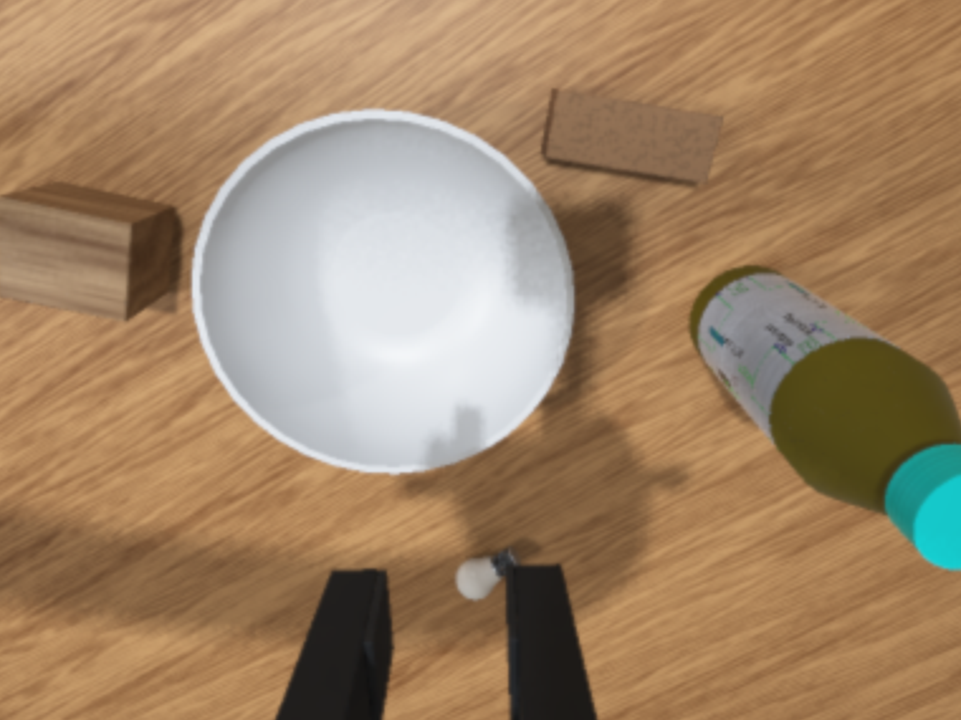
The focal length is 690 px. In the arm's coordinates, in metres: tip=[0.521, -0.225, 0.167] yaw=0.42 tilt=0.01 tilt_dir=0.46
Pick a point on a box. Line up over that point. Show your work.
Box: pixel (630, 135)
Spot straight below the gripper: (463, 309)
Offset right in the image ≈ 0.071 m
Offset up in the image ≈ 0.077 m
Image right, in the arm's axes = (cos(yaw), sin(yaw)) = (cos(0.42), sin(0.42)) = (0.913, 0.408)
Image up, in the arm's axes = (-sin(yaw), cos(yaw)) = (-0.408, 0.913)
Move = offset right · image right + offset up · image up = 0.071 · (0.913, 0.408) + 0.077 · (-0.408, 0.913) = (0.033, 0.099) m
New position = tip + move = (0.521, -0.225) + (0.033, 0.099) = (0.554, -0.126) m
Length of the move = √(0.033² + 0.099²) = 0.104 m
Already lined up (within 0.02 m)? 0.104 ≥ 0.02, so no
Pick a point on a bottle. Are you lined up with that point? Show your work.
Bottle: pixel (858, 415)
Spot straight below the gripper: (463, 309)
Offset right in the image ≈ 0.118 m
Offset up in the image ≈ 0.002 m
Image right, in the arm's axes = (cos(yaw), sin(yaw)) = (cos(0.42), sin(0.42)) = (0.913, 0.408)
Image up, in the arm's axes = (-sin(yaw), cos(yaw)) = (-0.408, 0.913)
Move = offset right · image right + offset up · image up = 0.118 · (0.913, 0.408) + 0.002 · (-0.408, 0.913) = (0.107, 0.050) m
New position = tip + move = (0.521, -0.225) + (0.107, 0.050) = (0.628, -0.175) m
Length of the move = √(0.107² + 0.050²) = 0.118 m
Lined up (within 0.02 m)? 0.118 ≥ 0.02, so no
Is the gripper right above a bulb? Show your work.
Bulb: pixel (484, 572)
Spot straight below the gripper: (463, 309)
Offset right in the image ≈ 0.006 m
Offset up in the image ≈ -0.137 m
Image right, in the arm's axes = (cos(yaw), sin(yaw)) = (cos(0.42), sin(0.42)) = (0.913, 0.408)
Image up, in the arm's axes = (-sin(yaw), cos(yaw)) = (-0.408, 0.913)
Move = offset right · image right + offset up · image up = 0.006 · (0.913, 0.408) + (-0.137) · (-0.408, 0.913) = (0.061, -0.123) m
New position = tip + move = (0.521, -0.225) + (0.061, -0.123) = (0.582, -0.348) m
Length of the move = √(0.061² + (-0.123)²) = 0.137 m
Lined up (within 0.02 m)? 0.137 ≥ 0.02, so no
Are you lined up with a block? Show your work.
Block: pixel (84, 248)
Spot straight below the gripper: (463, 309)
Offset right in the image ≈ -0.143 m
Offset up in the image ≈ 0.042 m
Image right, in the arm's axes = (cos(yaw), sin(yaw)) = (cos(0.42), sin(0.42)) = (0.913, 0.408)
Image up, in the arm's axes = (-sin(yaw), cos(yaw)) = (-0.408, 0.913)
Move = offset right · image right + offset up · image up = -0.143 · (0.913, 0.408) + 0.042 · (-0.408, 0.913) = (-0.148, -0.020) m
New position = tip + move = (0.521, -0.225) + (-0.148, -0.020) = (0.373, -0.245) m
Length of the move = √((-0.148)² + (-0.020)²) = 0.149 m
Lined up (within 0.02 m)? 0.149 ≥ 0.02, so no
